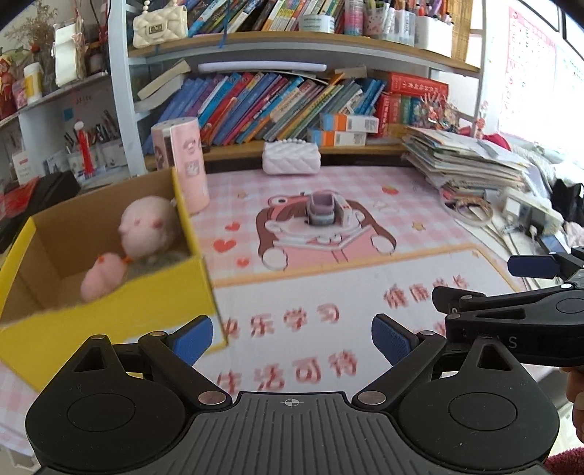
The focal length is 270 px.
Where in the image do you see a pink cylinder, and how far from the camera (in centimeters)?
[183,164], 38.8 centimeters

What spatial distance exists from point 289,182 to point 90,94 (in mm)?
778

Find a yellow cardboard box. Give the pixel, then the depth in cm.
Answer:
[110,322], 16.8 cm

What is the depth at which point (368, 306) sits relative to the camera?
0.295 m

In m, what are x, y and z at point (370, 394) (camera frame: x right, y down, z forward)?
(0.019, 0.036, 0.061)

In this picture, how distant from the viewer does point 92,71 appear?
0.429 metres

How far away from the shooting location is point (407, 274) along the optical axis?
33.6 centimetres

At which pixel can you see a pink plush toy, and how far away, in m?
(146, 227), 0.255 m

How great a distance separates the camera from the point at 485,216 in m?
0.451

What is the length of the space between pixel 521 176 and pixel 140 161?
89.6 cm

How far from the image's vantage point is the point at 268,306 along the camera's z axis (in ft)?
0.968

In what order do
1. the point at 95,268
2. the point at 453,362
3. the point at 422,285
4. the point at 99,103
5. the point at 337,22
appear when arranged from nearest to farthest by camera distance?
1. the point at 453,362
2. the point at 95,268
3. the point at 422,285
4. the point at 337,22
5. the point at 99,103

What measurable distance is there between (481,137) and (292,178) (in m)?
0.592

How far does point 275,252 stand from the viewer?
1.215 feet

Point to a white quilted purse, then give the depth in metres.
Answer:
(291, 163), 0.544 metres

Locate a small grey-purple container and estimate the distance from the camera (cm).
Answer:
(321, 210), 40.3 cm

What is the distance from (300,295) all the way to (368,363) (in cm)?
10.9

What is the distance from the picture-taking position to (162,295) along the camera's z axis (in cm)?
18.1

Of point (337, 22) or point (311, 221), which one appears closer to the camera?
point (311, 221)

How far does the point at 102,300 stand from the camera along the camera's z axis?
15.5 cm

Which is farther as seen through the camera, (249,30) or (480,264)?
(249,30)

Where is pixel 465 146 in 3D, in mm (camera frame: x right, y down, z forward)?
(357, -220, 453)
